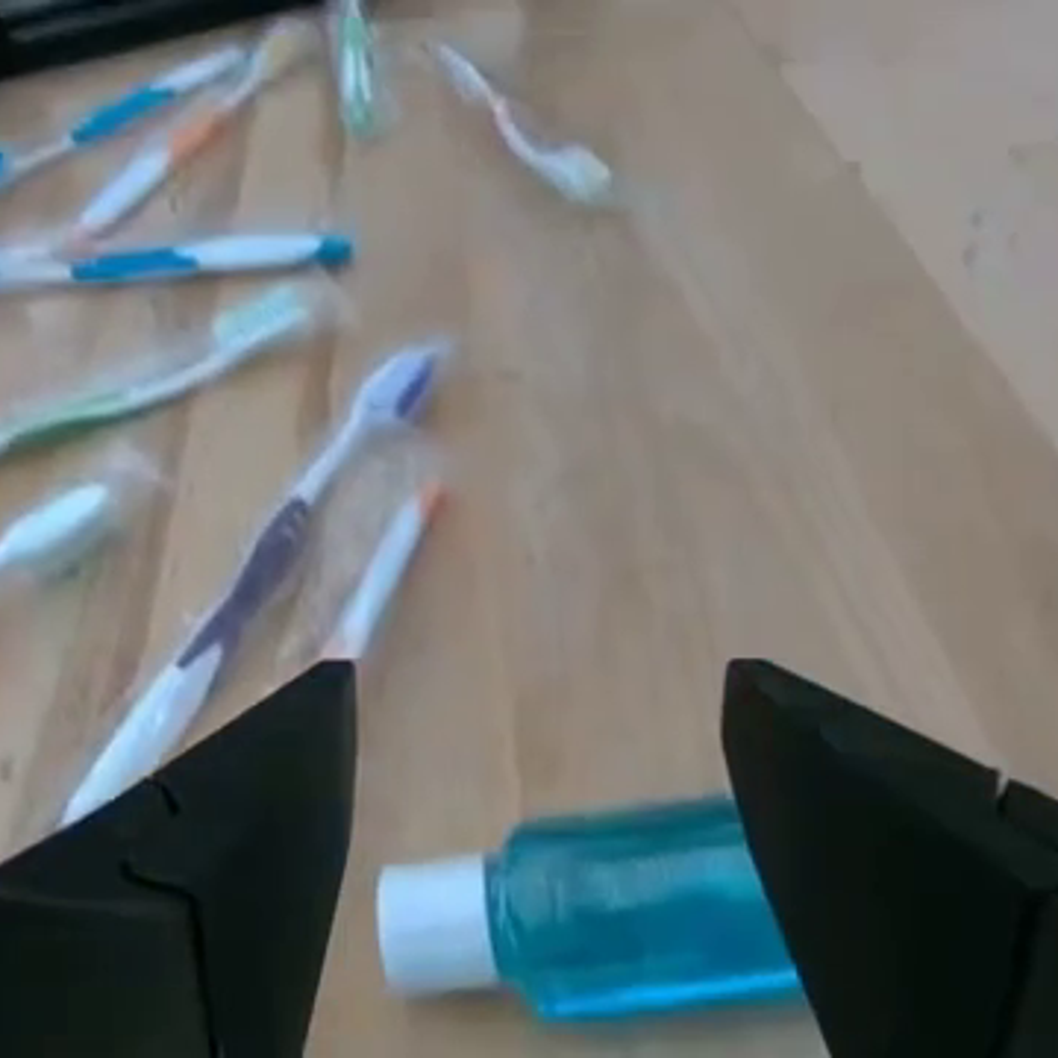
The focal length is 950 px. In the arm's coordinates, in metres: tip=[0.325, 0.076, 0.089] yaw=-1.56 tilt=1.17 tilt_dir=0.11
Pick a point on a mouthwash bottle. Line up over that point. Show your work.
Mouthwash bottle: at (603, 915)
Where the gripper would land: (614, 952)
Offset right in the image ≈ 0.000 m
Offset up in the image ≈ 0.006 m
Image right, in the arm's axes = (cos(yaw), sin(yaw)) = (cos(-1.56), sin(-1.56)) = (0.011, -1.000)
Image up, in the arm's axes = (-sin(yaw), cos(yaw)) = (1.000, 0.011)
Move = offset right * image right + offset up * image up = 0.000 * (0.011, -1.000) + 0.006 * (1.000, 0.011) = (0.006, 0.000) m
New position = tip + move = (0.325, 0.076) + (0.006, 0.000) = (0.331, 0.076) m
Distance to move = sqrt(0.006^2 + 0.000^2) = 0.006 m
Lined up already (within 0.02 m)? 0.006 < 0.02, so yes
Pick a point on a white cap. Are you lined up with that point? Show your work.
White cap: at (433, 912)
Where the gripper would land: (614, 952)
Offset right in the image ≈ -0.030 m
Offset up in the image ≈ 0.008 m
Image right, in the arm's axes = (cos(yaw), sin(yaw)) = (cos(-1.56), sin(-1.56)) = (0.011, -1.000)
Image up, in the arm's axes = (-sin(yaw), cos(yaw)) = (1.000, 0.011)
Move = offset right * image right + offset up * image up = -0.030 * (0.011, -1.000) + 0.008 * (1.000, 0.011) = (0.008, 0.030) m
New position = tip + move = (0.325, 0.076) + (0.008, 0.030) = (0.333, 0.106) m
Distance to move = sqrt(0.008^2 + 0.030^2) = 0.031 m
Lined up (within 0.02 m)? 0.031 >= 0.02, so no
